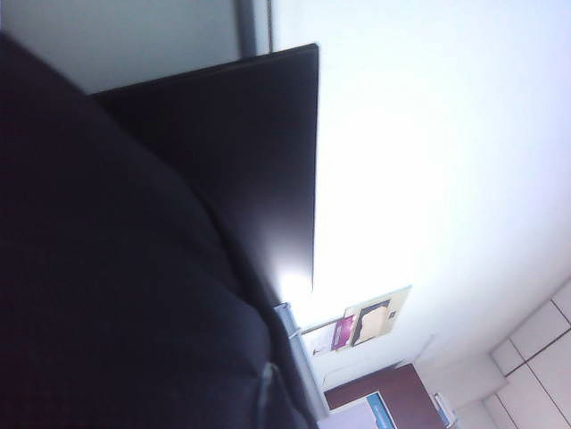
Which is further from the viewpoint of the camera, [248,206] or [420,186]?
[420,186]

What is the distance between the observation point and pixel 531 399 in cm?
245.1

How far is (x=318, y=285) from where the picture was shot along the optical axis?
1138 mm

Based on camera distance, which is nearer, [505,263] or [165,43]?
[165,43]

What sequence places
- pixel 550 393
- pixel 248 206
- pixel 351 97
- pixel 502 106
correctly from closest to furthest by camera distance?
pixel 248 206, pixel 351 97, pixel 502 106, pixel 550 393

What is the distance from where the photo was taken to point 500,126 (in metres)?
0.883

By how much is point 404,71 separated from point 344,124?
0.131 meters

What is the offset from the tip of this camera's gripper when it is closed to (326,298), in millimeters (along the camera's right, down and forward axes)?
(110, 208, 1111)

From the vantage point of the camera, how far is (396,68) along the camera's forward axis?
2.225 ft

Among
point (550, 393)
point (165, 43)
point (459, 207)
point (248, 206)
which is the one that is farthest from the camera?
point (550, 393)

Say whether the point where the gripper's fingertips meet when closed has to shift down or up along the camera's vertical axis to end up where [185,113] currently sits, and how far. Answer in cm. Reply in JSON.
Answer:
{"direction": "up", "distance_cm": 14.5}

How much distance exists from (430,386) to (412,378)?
4.30 inches

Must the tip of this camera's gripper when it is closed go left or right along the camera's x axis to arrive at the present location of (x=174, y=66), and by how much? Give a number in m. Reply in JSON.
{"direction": "left", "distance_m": 0.142}

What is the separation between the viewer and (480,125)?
0.858 metres

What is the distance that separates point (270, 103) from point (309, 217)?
23.7cm

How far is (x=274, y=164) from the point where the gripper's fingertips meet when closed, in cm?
45.3

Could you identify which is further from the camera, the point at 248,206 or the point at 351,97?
the point at 351,97

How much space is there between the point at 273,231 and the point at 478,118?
511 millimetres

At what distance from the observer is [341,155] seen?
0.784 meters

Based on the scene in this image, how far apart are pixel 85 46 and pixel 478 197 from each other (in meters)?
0.945

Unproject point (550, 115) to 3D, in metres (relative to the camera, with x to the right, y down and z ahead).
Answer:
(0.577, -0.223, 0.910)

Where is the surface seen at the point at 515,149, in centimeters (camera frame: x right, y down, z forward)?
(52.5, -15.5, 96.2)

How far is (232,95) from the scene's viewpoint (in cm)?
43.3

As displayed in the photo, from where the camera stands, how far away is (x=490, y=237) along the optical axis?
1242mm

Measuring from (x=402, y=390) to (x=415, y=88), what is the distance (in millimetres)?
1747

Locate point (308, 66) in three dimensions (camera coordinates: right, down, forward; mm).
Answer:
(17, -162, 442)

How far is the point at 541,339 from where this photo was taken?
7.411ft
